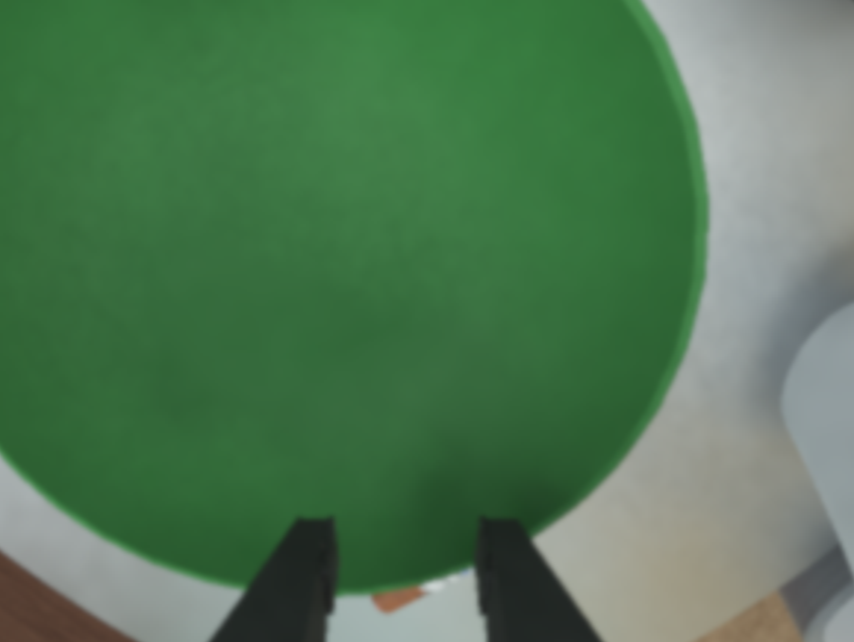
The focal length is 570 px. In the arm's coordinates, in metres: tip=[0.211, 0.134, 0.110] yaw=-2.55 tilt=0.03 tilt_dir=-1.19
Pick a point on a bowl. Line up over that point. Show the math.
Bowl: at (301, 195)
Going straight down, the gripper lands at: (406, 438)
Offset right in the picture ≈ -0.026 m
Offset up in the picture ≈ 0.067 m
Picture right, in the arm's axes = (cos(yaw), sin(yaw)) = (cos(-2.55), sin(-2.55)) = (-0.830, -0.558)
Picture up, in the arm's axes = (-sin(yaw), cos(yaw)) = (0.558, -0.830)
Move = offset right * picture right + offset up * picture up = -0.026 * (-0.830, -0.558) + 0.067 * (0.558, -0.830) = (0.059, -0.041) m
Target = tip + move = (0.211, 0.134) + (0.059, -0.041) = (0.270, 0.093) m
Distance to move = sqrt(0.059^2 + (-0.041)^2) = 0.072 m
Lined up before moving (within 0.02 m)? 0.072 >= 0.02, so no
